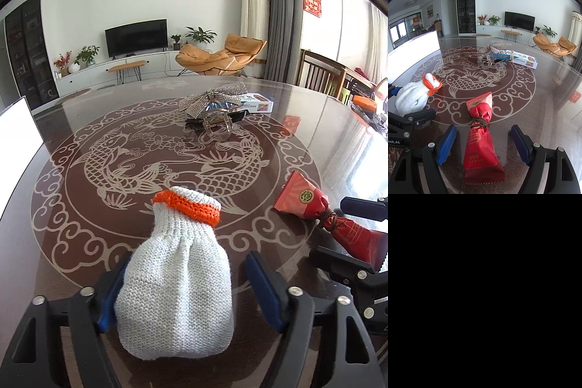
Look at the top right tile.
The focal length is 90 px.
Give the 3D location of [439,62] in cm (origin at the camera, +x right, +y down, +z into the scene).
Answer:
(-14.7, -11.7, 25.9)

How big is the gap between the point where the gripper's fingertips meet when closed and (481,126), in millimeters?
22

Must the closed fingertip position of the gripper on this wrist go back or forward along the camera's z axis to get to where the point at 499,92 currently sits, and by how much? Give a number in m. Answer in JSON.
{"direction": "forward", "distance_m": 0.044}

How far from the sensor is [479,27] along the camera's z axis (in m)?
2.600

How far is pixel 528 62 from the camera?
0.794ft

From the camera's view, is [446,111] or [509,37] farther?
[509,37]

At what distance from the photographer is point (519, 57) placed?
243 millimetres

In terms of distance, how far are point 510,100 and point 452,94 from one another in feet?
0.354

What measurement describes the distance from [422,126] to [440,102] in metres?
0.056

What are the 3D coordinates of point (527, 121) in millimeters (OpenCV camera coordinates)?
(69, 39, 134)

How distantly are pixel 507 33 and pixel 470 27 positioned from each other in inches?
59.06

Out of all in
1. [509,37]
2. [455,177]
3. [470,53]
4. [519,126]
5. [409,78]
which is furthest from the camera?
[509,37]

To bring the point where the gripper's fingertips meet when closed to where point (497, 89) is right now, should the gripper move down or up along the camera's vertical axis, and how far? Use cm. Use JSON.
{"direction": "up", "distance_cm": 5.8}

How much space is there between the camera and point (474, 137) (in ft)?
0.286

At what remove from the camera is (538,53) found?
0.361 metres

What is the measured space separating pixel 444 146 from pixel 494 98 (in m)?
0.115

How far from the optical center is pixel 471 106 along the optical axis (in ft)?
0.425

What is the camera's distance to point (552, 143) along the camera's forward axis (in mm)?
104

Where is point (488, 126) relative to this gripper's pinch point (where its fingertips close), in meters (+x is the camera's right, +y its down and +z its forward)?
(0.008, 0.001, 0.001)

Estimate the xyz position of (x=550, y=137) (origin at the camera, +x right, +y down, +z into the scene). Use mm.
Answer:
(110, 66, 111)

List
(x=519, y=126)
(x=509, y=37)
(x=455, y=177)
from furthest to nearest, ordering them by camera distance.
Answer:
(x=509, y=37), (x=519, y=126), (x=455, y=177)

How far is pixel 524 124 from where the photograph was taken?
0.131 metres

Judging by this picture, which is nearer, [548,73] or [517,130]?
[517,130]

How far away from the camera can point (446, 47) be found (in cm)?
36.9

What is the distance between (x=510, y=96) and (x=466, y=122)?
93mm

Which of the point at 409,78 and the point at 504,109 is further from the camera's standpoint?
the point at 409,78

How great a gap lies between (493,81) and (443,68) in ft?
0.479
